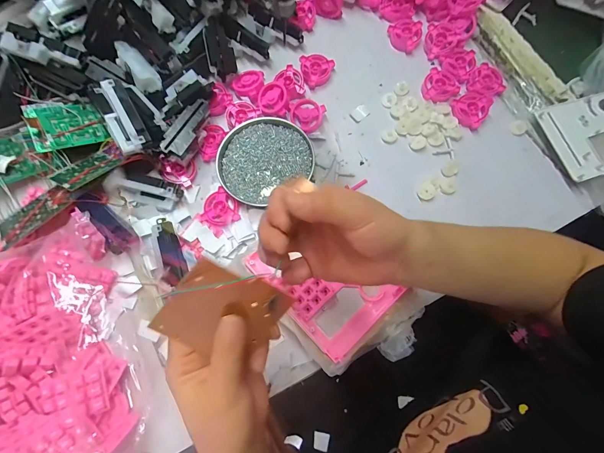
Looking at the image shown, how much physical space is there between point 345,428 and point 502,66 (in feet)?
1.98

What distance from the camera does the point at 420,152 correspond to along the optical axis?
1.477ft

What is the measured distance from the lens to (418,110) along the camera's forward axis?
46.8cm

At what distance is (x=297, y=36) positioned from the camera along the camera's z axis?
48.8cm

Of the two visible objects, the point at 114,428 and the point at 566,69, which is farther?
the point at 566,69

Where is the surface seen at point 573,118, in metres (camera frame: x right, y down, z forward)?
(0.395, -0.156, 0.437)

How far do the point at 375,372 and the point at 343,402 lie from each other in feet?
0.22

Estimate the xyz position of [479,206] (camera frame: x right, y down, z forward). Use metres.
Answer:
(0.257, -0.029, 0.437)

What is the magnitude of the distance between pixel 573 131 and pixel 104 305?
686 millimetres

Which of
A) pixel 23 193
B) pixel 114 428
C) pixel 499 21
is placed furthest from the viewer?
pixel 499 21

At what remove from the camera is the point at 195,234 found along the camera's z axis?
16.58 inches

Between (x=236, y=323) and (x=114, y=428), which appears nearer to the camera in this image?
(x=236, y=323)

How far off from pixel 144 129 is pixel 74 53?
183 millimetres

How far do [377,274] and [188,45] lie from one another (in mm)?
451

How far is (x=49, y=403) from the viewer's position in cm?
31.8

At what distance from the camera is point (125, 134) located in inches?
15.11

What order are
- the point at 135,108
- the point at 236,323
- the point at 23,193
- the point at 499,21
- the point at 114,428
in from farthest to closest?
the point at 499,21
the point at 23,193
the point at 135,108
the point at 114,428
the point at 236,323

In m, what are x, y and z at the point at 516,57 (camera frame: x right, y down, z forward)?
(0.337, -0.266, 0.474)

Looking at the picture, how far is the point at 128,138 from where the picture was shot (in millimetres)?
384

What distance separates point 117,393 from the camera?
1.183 ft

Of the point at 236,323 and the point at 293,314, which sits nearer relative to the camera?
the point at 236,323

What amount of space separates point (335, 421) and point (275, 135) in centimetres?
42.5

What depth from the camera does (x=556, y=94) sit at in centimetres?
45.4
